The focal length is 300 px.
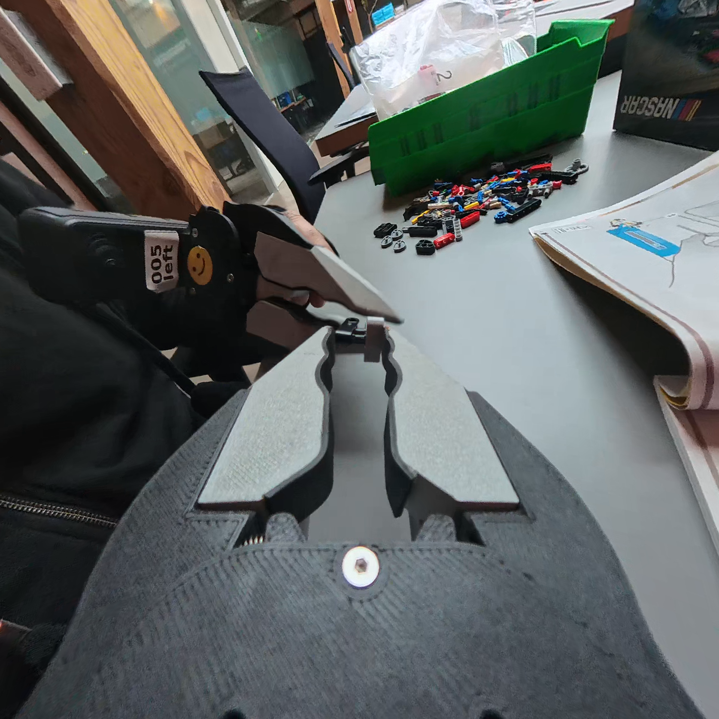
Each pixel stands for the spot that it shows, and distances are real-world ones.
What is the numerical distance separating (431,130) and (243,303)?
0.385 metres

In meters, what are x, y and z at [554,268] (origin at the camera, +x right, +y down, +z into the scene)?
(0.163, -0.076, 0.252)

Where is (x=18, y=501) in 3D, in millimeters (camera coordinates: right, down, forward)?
(-205, 85, 181)

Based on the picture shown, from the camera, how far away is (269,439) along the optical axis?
0.078m

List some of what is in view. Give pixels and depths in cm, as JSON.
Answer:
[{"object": "green bin", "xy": [486, 117], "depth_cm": 39.3}, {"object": "plastic bag", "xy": [427, 50], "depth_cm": 44.8}]

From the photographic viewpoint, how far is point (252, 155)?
4.021 m

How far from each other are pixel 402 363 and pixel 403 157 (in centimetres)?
44.5

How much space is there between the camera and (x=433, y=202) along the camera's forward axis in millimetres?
405

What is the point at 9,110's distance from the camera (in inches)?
18.63

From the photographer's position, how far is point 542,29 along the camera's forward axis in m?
0.636

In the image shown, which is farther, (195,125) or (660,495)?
(195,125)

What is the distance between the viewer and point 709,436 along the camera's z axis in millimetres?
137

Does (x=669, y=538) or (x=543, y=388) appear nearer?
(x=669, y=538)

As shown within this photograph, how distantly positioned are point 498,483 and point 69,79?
1.023 metres

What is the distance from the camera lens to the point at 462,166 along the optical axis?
44.2 cm

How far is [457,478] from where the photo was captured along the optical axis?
0.225 ft

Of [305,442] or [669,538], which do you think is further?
[669,538]

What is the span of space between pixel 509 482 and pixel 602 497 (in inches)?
4.49
